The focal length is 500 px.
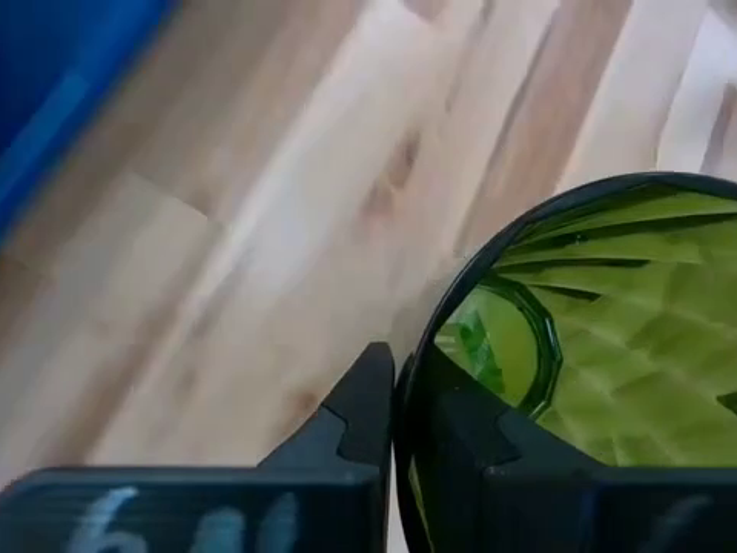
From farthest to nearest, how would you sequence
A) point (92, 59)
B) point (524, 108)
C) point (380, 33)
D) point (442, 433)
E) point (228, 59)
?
point (524, 108), point (380, 33), point (228, 59), point (92, 59), point (442, 433)

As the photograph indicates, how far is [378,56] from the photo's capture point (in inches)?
9.38

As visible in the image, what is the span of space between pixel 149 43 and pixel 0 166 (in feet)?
0.257

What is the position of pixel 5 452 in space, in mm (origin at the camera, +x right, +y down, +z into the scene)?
(-124, 60, 165)

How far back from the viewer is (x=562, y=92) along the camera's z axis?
0.915ft

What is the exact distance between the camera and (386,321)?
22.2cm

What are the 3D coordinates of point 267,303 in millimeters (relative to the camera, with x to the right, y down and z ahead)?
(-42, 11, 204)

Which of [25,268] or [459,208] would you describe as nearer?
[25,268]

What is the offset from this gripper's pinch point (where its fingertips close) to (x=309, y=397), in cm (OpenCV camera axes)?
(-3.3, 3.0, 9.6)

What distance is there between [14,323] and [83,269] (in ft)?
0.095

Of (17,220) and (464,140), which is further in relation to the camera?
(464,140)

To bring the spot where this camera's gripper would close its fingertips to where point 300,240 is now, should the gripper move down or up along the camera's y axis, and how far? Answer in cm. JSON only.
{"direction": "up", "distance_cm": 3.5}

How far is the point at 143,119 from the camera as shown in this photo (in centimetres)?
19.5

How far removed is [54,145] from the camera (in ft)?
0.540

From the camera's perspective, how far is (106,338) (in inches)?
7.12

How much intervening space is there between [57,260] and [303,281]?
9.2 centimetres

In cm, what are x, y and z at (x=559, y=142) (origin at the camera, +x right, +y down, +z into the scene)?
(10.4, -7.3, 27.3)

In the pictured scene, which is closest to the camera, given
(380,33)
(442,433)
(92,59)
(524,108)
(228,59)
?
(442,433)

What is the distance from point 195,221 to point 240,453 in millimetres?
93

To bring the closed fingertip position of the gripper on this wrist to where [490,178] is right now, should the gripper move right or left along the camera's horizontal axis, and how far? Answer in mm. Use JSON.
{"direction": "right", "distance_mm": 54}

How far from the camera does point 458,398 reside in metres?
0.078

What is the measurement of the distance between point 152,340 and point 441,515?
14.5 cm

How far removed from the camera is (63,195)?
182mm

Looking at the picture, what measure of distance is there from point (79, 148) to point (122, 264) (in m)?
0.047

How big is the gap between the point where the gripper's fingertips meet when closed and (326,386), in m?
0.106

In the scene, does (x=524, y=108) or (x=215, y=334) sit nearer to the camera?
(x=215, y=334)

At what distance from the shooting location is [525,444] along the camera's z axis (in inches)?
2.51
